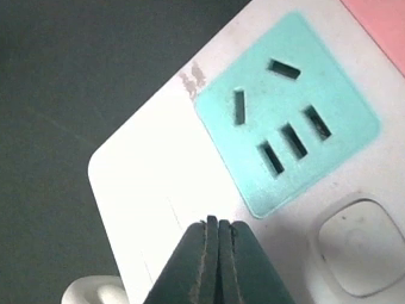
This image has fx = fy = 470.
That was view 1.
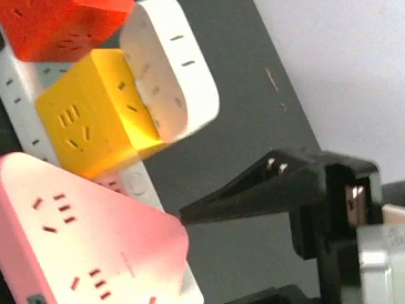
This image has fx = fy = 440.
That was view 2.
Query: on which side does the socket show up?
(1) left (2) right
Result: 1
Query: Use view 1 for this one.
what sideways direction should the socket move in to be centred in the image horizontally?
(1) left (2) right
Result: 1
